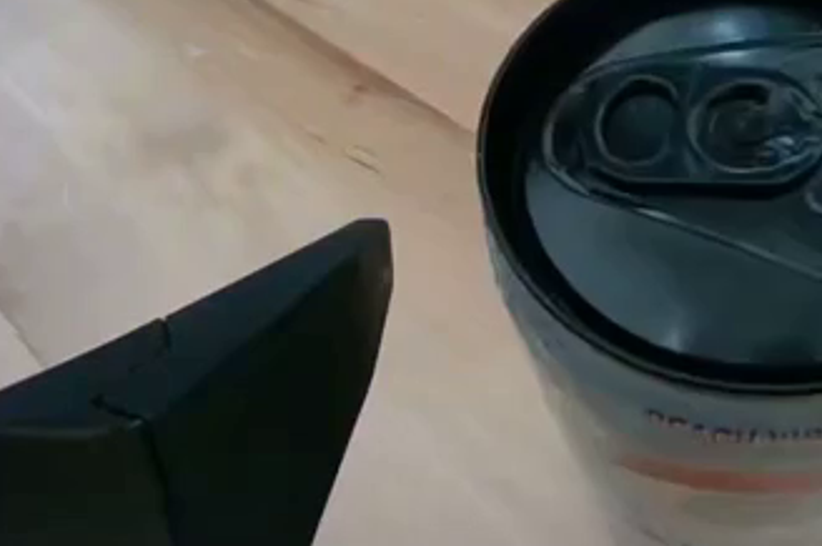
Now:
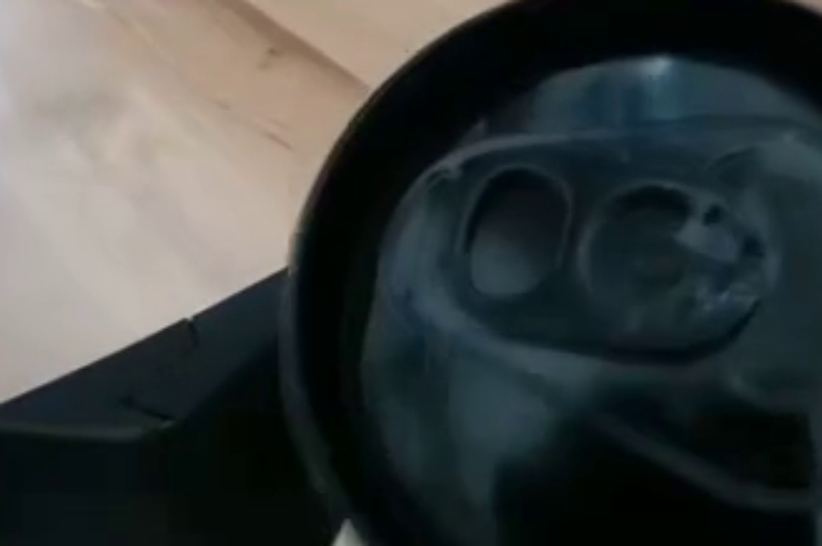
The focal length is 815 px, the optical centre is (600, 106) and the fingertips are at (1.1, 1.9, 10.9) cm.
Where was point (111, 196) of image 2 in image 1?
[219, 218]
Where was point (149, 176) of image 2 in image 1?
[252, 200]
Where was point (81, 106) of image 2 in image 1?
[191, 141]
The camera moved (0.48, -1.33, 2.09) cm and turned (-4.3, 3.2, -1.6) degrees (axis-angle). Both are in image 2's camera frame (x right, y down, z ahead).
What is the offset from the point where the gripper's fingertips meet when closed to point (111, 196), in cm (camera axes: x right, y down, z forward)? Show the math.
Match in image 1: (219, 218)
Lens distortion: small
Without the rotation = (219, 218) rotated by (4.3, -3.2, 1.6) degrees = (163, 147)
Shift in x = 163 - 111 = 52 px
Pixels from centre = 163 - 600 = -437 px
Depth = (focal length * move right - pixels from centre * move ahead) / shift = (815 * 0.48 - (-437) * 2.09) / 52 = (391.2 - (-913.33)) / 52 = 1304.53 / 52 = 25.1 cm
Right of the camera ~ -15.3 cm
Down from the camera ~ 2.8 cm
From the fingertips = (right, down, depth) - fingertips = (-15.3, 2.8, 25.1) - (1.1, 1.9, 10.9) = (-16.4, 0.9, 14.2) cm
Between the fingers? no
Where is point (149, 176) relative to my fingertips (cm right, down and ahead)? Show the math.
Match in image 1: (252, 200)
Lens distortion: small
Without the rotation = (252, 200) rotated by (4.3, -3.2, 1.6) degrees = (197, 129)
Shift in x = 197 - 149 = 48 px
Pixels from centre = 197 - 600 = -403 px
Depth = (focal length * move right - pixels from centre * move ahead) / shift = (815 * 0.48 - (-403) * 2.09) / 48 = (391.2 - (-842.27)) / 48 = 1233.47 / 48 = 25.7 cm
Right of the camera = (x - centre x) * depth / focal length = (149 - 600) * 25.7 / 815 = -14.2 cm
Down from the camera = (y - centre y) * depth / focal length = (176 - 106) * 25.7 / 815 = 2.2 cm
From the fingertips = (right, down, depth) - fingertips = (-14.2, 2.2, 25.7) - (1.1, 1.9, 10.9) = (-15.3, 0.3, 14.8) cm
Between the fingers? no
